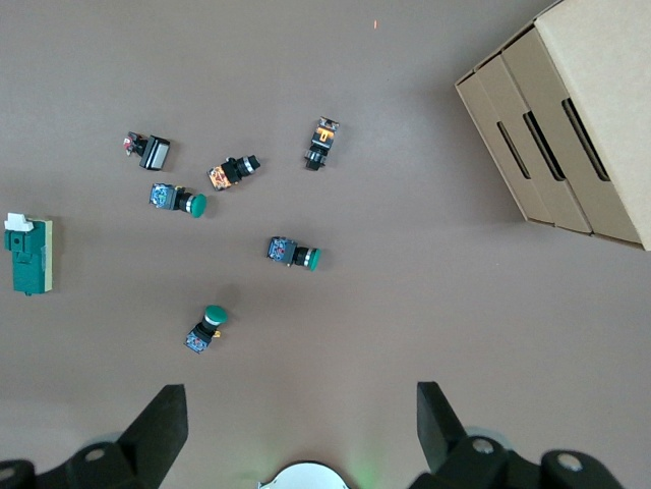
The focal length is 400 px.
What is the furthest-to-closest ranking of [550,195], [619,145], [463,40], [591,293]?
1. [591,293]
2. [463,40]
3. [550,195]
4. [619,145]

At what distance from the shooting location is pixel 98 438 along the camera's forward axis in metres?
0.72

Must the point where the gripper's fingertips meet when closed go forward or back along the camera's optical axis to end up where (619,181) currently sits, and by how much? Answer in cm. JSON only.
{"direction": "forward", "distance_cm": 19.9}

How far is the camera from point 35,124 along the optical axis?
2.027 feet

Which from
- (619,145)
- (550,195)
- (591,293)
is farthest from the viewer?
(591,293)

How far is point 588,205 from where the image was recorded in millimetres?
426

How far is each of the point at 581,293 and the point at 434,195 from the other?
0.30m

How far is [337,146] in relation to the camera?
0.61 m

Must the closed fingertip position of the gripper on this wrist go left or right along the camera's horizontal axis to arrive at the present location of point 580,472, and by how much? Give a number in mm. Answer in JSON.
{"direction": "right", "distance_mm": 70}

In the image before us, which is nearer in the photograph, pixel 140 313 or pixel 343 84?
pixel 343 84

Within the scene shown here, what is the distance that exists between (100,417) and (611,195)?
84.5 centimetres

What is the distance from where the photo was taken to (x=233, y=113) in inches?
23.88

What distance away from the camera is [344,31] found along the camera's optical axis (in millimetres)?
580

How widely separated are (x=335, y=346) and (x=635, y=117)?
50.6 cm

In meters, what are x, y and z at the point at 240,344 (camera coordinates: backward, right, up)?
(-0.676, -0.150, -0.170)

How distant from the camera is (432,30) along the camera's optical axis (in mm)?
576

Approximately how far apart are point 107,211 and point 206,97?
0.25 meters

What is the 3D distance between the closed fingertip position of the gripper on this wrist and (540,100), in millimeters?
391

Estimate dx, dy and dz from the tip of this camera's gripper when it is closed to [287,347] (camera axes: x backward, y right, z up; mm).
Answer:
(-511, -59, -115)

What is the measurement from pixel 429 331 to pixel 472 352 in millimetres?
84

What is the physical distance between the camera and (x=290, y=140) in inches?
24.08

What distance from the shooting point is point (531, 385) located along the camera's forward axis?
2.214 ft

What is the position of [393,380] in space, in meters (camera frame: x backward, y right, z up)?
(-0.681, 0.113, -0.233)

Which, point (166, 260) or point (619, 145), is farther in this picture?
point (166, 260)

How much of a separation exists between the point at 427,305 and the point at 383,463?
30.8 cm

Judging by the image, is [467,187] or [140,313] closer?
[467,187]

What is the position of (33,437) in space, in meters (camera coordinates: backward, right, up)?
(-0.720, -0.544, -0.353)
